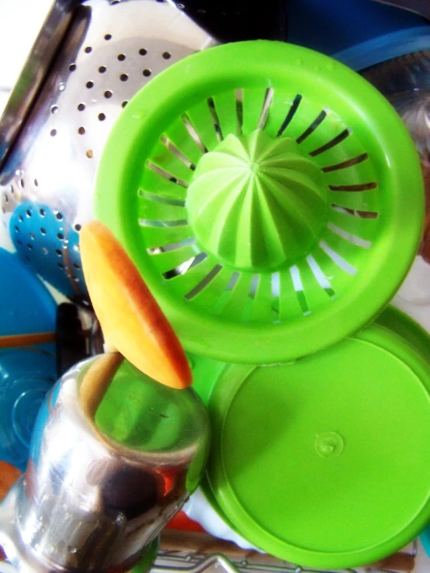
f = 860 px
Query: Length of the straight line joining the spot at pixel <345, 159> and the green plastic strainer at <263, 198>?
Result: Around 1.8 inches
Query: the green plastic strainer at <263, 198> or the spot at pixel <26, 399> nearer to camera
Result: The green plastic strainer at <263, 198>
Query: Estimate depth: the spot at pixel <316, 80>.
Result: Around 13.2 inches
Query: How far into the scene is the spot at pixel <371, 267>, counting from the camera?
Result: Around 13.5 inches
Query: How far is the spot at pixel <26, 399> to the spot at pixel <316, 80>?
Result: Around 8.6 inches
